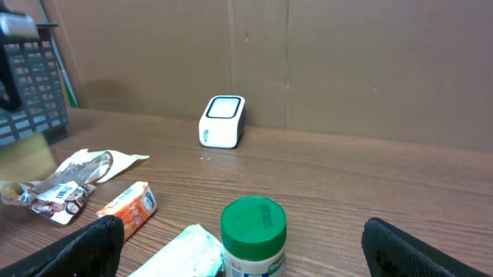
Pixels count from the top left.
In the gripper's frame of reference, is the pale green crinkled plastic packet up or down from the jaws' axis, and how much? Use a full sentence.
In the wrist view, the vertical jog that puts the tool tip in line with the pale green crinkled plastic packet is 158mm down.
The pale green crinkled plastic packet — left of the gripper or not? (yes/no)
Yes.
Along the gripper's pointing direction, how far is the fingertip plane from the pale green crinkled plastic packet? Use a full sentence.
The approach-axis offset between the TCP and the pale green crinkled plastic packet is 116mm.
